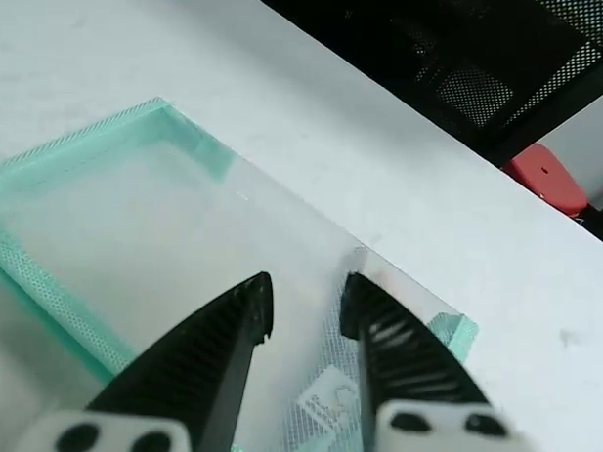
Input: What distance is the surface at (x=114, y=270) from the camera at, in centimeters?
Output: 20.8 centimeters
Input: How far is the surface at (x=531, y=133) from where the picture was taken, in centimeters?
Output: 47.0 centimeters
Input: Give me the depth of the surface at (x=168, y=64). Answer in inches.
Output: 12.4 inches
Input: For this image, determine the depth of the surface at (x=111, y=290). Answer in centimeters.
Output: 20.2 centimeters
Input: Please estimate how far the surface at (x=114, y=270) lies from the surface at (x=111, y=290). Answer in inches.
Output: 0.4 inches
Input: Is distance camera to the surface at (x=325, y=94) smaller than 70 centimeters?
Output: Yes
